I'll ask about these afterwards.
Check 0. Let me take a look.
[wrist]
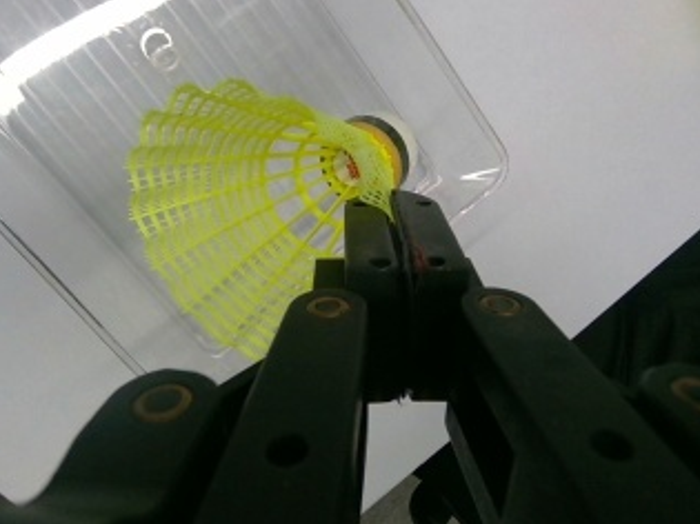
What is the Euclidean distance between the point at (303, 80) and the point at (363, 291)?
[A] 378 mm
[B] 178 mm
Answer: B
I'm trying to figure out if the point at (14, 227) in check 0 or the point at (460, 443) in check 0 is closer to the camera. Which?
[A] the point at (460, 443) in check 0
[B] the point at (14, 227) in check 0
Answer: A
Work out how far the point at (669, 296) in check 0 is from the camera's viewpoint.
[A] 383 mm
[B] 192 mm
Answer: A
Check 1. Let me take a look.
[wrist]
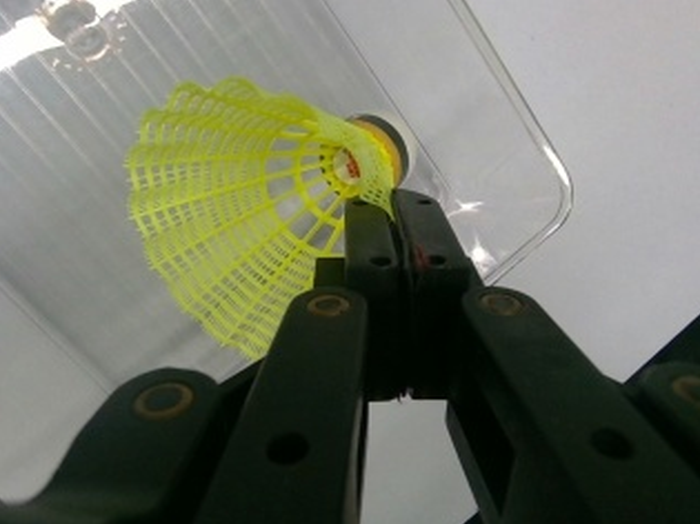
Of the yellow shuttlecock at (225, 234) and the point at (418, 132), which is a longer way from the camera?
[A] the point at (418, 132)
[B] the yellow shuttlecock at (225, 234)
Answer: A
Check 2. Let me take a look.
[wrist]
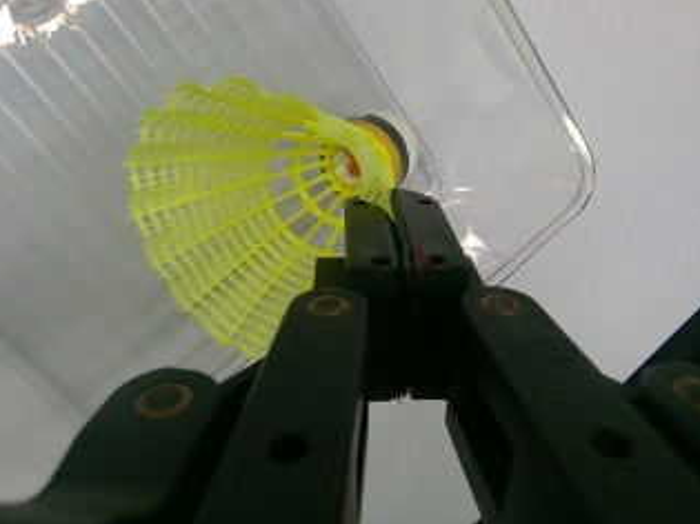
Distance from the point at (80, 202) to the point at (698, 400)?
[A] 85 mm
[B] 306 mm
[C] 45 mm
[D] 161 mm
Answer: D
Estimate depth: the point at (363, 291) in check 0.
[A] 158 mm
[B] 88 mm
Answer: B
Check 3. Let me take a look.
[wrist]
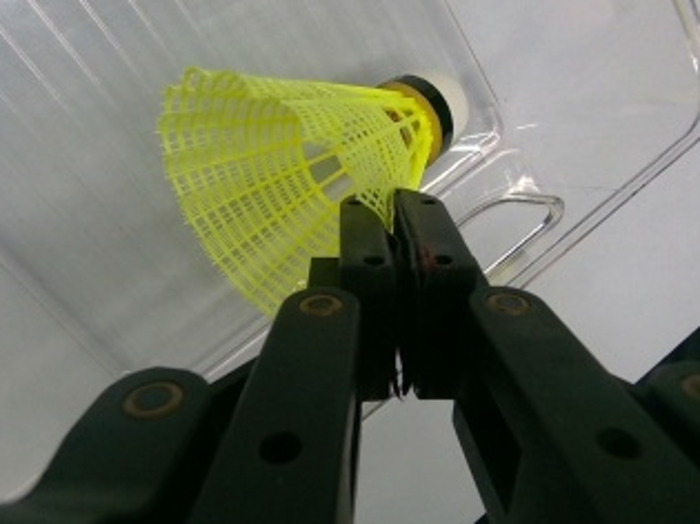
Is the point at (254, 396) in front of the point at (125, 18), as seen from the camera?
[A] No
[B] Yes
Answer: B
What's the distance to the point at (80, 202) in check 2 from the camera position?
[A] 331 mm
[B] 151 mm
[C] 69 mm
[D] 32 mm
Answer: B
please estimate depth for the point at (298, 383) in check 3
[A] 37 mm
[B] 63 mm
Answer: B
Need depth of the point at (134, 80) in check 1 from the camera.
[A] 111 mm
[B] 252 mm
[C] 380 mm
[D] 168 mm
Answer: D
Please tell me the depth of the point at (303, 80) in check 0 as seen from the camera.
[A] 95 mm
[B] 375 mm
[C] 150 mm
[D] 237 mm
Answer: D
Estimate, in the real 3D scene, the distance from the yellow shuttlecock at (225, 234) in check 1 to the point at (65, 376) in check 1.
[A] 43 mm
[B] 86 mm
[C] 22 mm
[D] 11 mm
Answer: B
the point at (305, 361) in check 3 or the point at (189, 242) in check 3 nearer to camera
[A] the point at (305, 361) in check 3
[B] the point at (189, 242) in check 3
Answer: A
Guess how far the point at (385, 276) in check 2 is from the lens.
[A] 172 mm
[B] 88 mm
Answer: B
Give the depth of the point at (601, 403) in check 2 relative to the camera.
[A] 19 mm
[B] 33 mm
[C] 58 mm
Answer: C
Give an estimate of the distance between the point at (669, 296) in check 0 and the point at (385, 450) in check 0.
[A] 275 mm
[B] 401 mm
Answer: A
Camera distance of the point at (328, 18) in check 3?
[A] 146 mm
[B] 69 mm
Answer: A
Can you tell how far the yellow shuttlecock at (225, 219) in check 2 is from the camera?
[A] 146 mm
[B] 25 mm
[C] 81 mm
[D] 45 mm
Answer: A
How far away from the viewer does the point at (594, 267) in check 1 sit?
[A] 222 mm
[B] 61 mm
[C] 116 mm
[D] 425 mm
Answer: A
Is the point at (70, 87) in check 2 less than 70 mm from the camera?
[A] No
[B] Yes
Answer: A
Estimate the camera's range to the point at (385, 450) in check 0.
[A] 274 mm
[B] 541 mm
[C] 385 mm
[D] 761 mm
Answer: A
